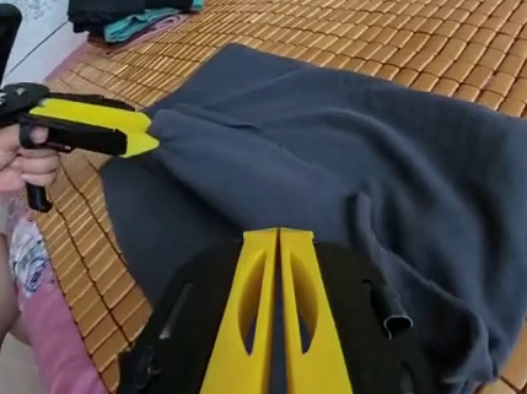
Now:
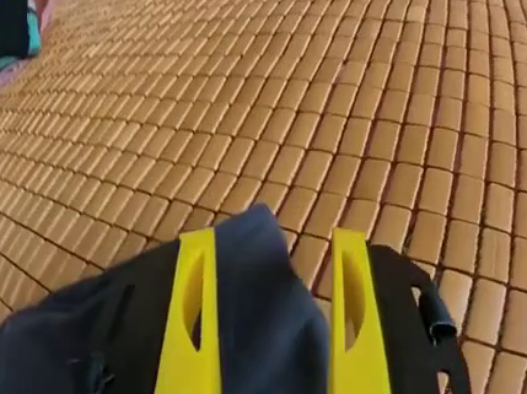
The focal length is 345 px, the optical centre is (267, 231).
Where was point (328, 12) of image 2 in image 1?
[484, 25]
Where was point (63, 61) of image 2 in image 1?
[224, 22]
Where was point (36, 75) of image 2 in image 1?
[195, 30]
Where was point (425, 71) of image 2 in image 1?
out of view
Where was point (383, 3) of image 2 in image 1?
out of view
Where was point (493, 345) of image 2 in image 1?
out of view
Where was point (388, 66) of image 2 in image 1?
out of view
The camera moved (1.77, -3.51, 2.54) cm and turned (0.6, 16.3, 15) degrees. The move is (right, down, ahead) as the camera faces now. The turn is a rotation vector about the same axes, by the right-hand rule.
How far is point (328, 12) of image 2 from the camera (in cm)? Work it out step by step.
Match in image 1: (484, 25)
Lens distortion: too large to triangulate
Depth ~ 34.5 cm
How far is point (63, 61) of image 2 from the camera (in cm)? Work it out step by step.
Match in image 1: (224, 22)
Lens distortion: too large to triangulate
Depth ~ 47.8 cm
